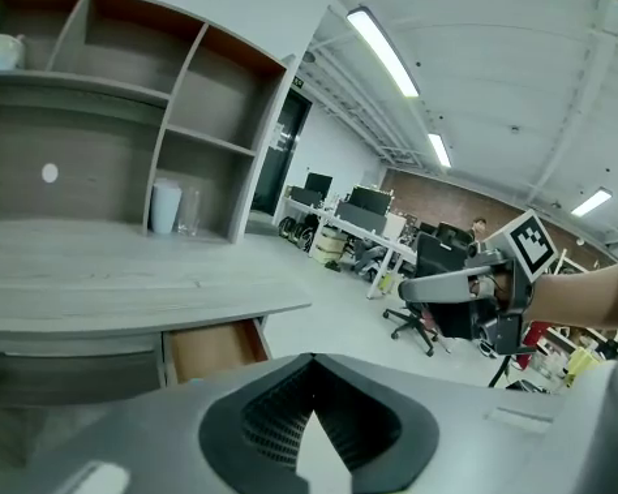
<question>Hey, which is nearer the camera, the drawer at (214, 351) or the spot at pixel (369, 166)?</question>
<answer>the drawer at (214, 351)</answer>
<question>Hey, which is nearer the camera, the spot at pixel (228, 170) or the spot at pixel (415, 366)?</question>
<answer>the spot at pixel (228, 170)</answer>
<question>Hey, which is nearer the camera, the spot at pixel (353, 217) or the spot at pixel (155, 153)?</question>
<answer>the spot at pixel (155, 153)</answer>
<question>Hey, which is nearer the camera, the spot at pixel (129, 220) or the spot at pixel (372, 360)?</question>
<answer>the spot at pixel (129, 220)</answer>
